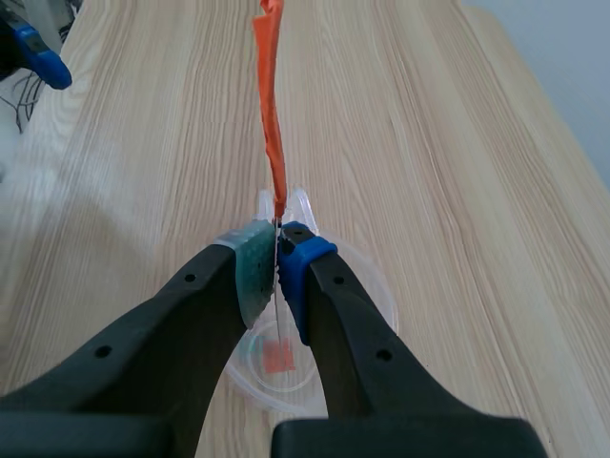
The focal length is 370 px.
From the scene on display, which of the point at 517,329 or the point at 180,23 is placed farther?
the point at 180,23

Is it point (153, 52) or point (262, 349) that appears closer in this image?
point (262, 349)

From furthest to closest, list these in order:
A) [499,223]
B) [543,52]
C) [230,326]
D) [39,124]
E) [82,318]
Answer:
[543,52], [499,223], [39,124], [82,318], [230,326]

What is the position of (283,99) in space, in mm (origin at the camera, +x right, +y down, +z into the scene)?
(-30, -138, 403)

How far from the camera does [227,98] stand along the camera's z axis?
0.386 m

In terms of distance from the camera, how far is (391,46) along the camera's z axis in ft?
1.657

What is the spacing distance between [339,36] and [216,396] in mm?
454

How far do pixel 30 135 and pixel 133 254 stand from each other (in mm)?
150

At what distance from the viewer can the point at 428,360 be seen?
0.909 ft

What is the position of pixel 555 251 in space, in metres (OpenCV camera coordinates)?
(0.239, 0.024, 0.361)

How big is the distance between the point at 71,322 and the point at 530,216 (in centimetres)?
41.5

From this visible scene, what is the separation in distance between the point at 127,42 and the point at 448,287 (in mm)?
415

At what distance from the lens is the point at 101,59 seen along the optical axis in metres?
0.380

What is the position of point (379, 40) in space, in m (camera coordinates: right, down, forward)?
(0.094, -0.255, 0.507)

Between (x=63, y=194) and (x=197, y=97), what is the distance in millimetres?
159

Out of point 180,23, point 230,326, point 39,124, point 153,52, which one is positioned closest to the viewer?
point 230,326

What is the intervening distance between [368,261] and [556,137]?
33.6 centimetres

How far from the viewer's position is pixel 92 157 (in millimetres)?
315

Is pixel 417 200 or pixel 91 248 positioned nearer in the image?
pixel 91 248

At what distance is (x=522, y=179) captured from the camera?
1.344ft

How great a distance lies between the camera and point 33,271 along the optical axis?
0.255 m

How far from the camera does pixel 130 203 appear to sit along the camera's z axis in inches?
11.75

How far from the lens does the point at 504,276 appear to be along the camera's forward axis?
0.333m
